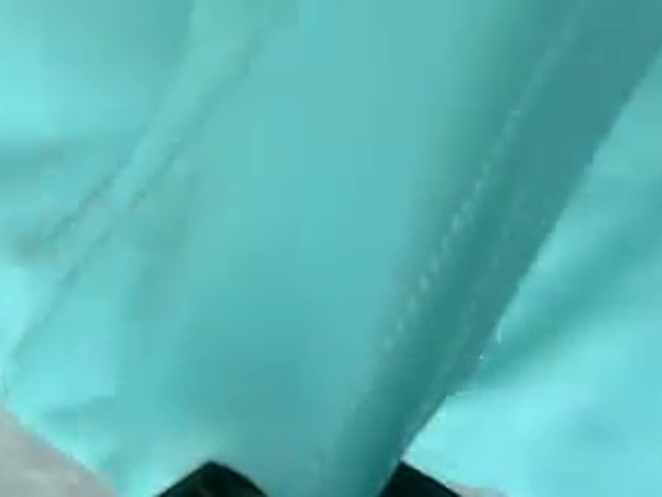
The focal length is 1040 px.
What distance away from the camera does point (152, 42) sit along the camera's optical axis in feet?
0.681

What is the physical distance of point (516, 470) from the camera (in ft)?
0.740

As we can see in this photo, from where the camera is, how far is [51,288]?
215mm

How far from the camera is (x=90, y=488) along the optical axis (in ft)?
0.834

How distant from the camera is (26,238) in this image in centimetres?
21.9

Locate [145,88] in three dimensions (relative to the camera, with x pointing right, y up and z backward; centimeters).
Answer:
(-3.7, 3.2, -20.9)

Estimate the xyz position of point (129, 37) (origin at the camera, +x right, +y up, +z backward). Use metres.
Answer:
(-0.040, 0.042, -0.209)

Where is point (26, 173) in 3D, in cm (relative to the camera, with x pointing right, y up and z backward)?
(-6.3, 1.5, -21.9)

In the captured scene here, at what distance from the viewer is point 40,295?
217 mm

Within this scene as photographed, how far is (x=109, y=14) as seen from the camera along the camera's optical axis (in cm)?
21.2

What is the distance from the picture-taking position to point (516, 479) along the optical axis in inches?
8.90

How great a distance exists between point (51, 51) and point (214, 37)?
39 mm

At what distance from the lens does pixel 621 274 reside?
214 mm
